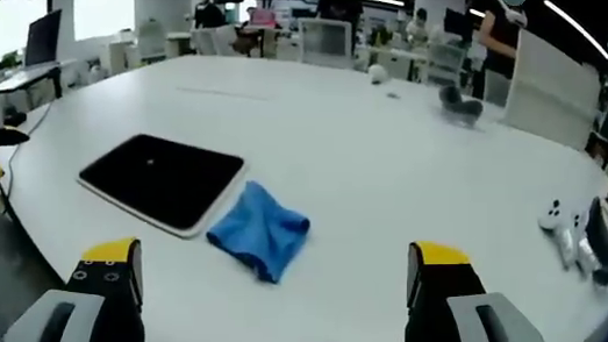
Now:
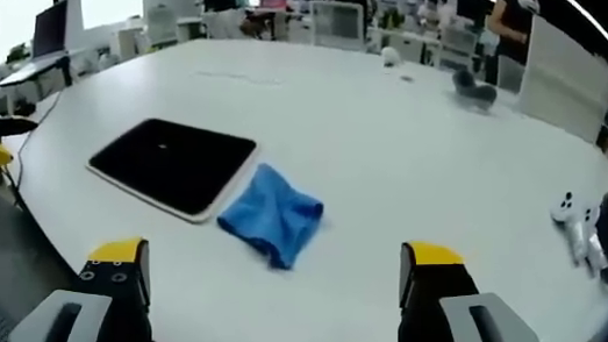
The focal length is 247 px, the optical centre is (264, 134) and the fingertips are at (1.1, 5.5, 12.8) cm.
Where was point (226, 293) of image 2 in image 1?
[214, 307]
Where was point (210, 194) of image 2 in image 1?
[199, 210]
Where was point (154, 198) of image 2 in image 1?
[142, 212]
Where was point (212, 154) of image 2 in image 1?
[200, 170]
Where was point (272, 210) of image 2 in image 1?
[260, 226]
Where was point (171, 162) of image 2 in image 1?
[160, 177]
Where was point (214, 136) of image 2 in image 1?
[202, 153]
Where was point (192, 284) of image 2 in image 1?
[181, 297]
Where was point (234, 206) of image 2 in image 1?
[222, 222]
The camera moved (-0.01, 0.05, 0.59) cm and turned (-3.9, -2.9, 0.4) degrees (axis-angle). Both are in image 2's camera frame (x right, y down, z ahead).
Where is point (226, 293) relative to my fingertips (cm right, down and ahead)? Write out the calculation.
In image 1: (214, 307)
Lens distortion: too large to triangulate
Estimated depth: about 17.1 cm
Right of the camera: about -3.2 cm
Down from the camera: about 13.1 cm
Offset = (right, down, depth) - fingertips = (-3.2, 13.1, 17.1) - (1.1, 5.5, 12.8) = (-4.3, 7.6, 4.3) cm
Would closing now pinch that exact spot? no
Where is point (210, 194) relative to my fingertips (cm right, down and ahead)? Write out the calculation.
In image 1: (199, 210)
Lens distortion: small
Without the rotation = (199, 210) rotated by (3.9, 2.9, -0.4) degrees = (214, 192)
Shift in x = 214 - 210 = 4 px, too small to triangulate
Estimated depth: about 26.4 cm
Right of the camera: about -6.0 cm
Down from the camera: about 6.7 cm
Offset = (right, down, depth) - fingertips = (-6.0, 6.7, 26.4) - (1.1, 5.5, 12.8) = (-7.1, 1.2, 13.6) cm
Would closing now pinch that exact spot? no
